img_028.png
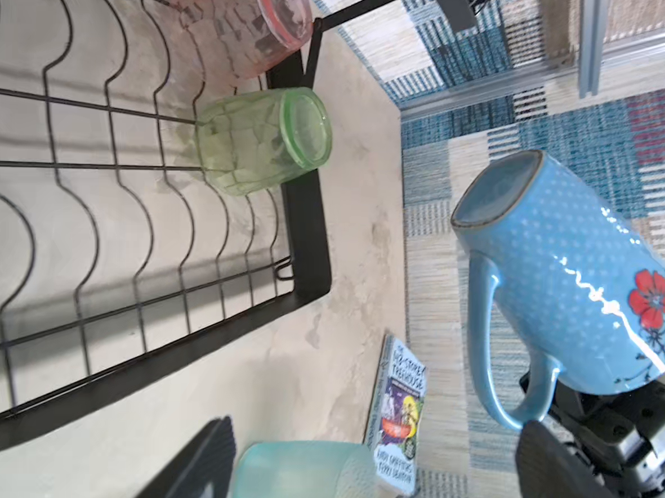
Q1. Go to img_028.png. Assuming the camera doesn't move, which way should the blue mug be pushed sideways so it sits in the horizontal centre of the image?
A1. left

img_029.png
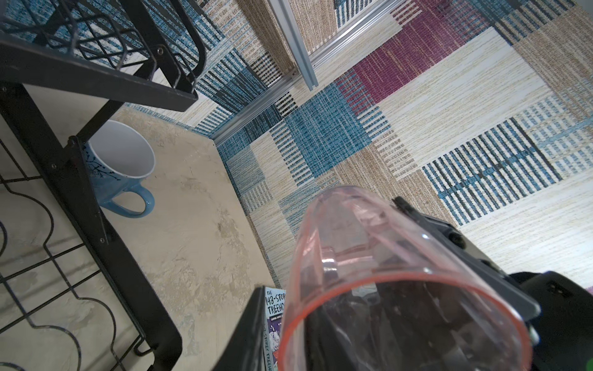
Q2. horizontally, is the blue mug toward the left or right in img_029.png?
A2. left

